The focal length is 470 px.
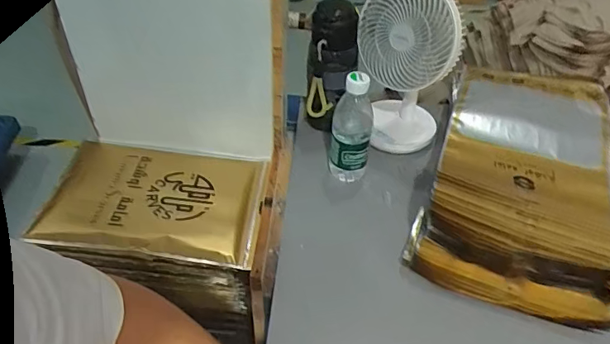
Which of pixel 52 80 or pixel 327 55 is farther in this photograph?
pixel 52 80

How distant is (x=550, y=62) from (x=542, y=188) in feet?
1.306

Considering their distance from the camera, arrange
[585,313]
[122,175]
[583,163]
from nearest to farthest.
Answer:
[585,313]
[583,163]
[122,175]

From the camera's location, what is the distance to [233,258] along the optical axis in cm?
71.8

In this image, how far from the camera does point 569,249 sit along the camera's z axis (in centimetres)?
56.7

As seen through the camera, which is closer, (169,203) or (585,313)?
(585,313)

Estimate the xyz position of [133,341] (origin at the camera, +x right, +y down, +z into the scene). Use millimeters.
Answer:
(-160, 158, 439)

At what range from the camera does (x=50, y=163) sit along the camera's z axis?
1.775 meters

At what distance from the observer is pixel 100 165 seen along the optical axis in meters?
0.812

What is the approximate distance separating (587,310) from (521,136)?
29.7 centimetres

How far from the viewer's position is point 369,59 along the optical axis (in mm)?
733

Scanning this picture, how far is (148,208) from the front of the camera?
765 millimetres

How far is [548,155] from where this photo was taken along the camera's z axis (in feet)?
2.419

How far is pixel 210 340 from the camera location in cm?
46.1

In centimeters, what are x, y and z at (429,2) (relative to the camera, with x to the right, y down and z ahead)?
(17.1, -23.4, 64.7)

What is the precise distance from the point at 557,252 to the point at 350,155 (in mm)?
300

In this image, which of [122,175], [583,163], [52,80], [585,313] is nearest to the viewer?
[585,313]

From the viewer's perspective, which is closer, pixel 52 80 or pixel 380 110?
pixel 380 110

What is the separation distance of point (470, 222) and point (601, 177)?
253mm

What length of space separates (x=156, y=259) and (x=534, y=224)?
53.6cm

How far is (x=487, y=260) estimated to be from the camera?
1.905 ft

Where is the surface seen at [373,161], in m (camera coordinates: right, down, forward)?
(0.111, -0.017, 0.767)

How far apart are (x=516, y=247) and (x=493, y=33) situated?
0.759m
